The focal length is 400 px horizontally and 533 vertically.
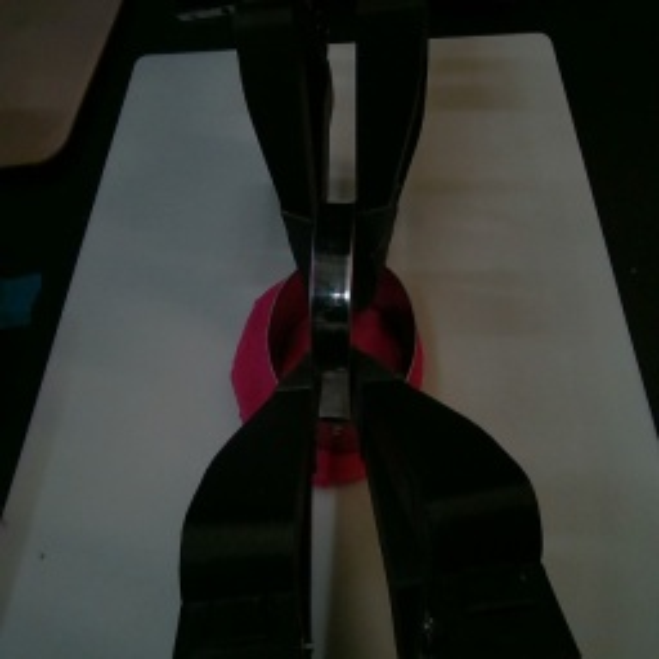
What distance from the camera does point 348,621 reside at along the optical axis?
128 mm

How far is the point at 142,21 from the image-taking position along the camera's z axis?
0.210 m

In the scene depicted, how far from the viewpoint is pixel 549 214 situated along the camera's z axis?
0.169 m

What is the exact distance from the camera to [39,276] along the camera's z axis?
0.169m

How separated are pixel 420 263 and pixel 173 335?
3.99 inches

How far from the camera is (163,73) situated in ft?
0.646

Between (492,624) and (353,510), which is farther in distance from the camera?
(353,510)

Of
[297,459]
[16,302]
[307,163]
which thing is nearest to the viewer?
[297,459]

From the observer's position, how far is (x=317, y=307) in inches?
4.34

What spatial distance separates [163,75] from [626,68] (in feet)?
0.743

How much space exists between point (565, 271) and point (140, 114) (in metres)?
0.198

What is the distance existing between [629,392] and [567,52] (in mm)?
131

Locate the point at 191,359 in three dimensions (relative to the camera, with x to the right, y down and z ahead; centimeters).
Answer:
(-5.5, 0.7, 15.6)

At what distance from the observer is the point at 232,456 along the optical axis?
9.0cm

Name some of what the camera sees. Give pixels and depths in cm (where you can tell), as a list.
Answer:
- dough (269, 364)
- cutter (335, 307): 11.0 cm

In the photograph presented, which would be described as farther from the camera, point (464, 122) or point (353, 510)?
point (464, 122)

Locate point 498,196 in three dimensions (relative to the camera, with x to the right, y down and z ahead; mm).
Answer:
(72, -45, 173)

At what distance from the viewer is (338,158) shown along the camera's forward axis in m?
0.186
